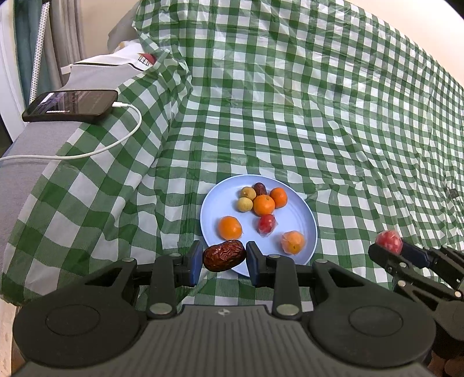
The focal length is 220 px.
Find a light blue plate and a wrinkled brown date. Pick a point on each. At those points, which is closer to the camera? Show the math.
Light blue plate: at (298, 214), depth: about 38.0 cm
Wrinkled brown date: at (224, 255), depth: about 13.8 cm
Depths: 13.8 < 38.0
Answer: wrinkled brown date
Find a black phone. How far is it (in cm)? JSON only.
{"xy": [71, 105], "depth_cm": 23.9}
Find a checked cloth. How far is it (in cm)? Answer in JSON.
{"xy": [319, 101], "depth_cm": 59.9}
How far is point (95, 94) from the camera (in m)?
0.266
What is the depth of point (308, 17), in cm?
45.0
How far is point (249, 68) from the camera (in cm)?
54.9
